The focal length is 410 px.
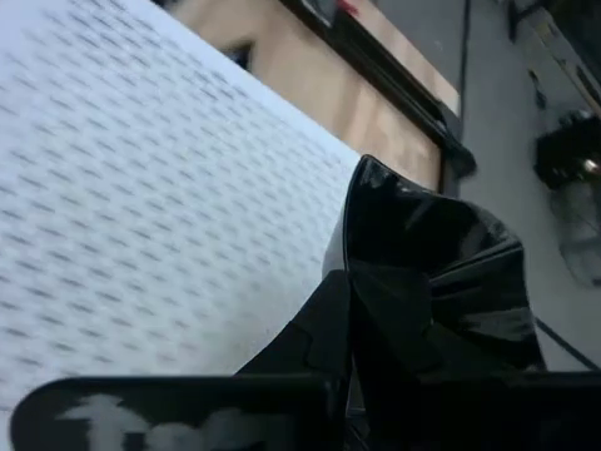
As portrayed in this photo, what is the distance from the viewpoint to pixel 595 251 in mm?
2905

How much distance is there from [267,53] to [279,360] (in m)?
0.503

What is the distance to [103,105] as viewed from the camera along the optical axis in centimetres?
20.1

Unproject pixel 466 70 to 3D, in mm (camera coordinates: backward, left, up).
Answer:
(-2840, -1183, 1101)

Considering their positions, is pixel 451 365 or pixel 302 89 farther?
pixel 302 89

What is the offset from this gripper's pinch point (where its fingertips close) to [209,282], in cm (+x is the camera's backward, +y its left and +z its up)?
(-9.8, 6.1, -1.1)

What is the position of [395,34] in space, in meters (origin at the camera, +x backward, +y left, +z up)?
(-0.708, -0.167, 0.336)

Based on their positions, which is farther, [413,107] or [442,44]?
[442,44]

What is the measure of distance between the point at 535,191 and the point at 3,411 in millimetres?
3317

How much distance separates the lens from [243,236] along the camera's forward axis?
8.92 inches

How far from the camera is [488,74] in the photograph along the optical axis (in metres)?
3.070

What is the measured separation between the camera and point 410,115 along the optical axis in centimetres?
65.2

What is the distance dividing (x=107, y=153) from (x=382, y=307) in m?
0.165

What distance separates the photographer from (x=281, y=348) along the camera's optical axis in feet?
0.215

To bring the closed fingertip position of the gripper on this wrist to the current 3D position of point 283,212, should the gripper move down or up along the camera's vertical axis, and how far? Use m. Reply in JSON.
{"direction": "up", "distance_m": 0.026}

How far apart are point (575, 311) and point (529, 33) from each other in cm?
282.5

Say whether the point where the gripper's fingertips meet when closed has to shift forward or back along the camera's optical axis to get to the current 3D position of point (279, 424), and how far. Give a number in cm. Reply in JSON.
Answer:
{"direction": "back", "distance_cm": 7.4}

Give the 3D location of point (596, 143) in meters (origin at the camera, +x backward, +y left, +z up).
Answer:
(-2.855, -2.161, 0.598)

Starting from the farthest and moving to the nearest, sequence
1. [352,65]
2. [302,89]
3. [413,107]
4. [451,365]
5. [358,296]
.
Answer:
[413,107] → [352,65] → [302,89] → [358,296] → [451,365]

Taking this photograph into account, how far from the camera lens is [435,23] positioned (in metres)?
2.792

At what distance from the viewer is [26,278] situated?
0.162 m

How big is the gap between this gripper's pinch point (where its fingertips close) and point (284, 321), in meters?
0.124

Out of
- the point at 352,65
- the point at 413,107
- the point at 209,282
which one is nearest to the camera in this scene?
the point at 209,282

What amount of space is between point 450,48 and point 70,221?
312.6 cm

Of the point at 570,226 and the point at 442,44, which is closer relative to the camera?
the point at 442,44

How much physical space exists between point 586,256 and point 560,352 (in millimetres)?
1010

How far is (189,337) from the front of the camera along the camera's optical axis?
0.192 meters
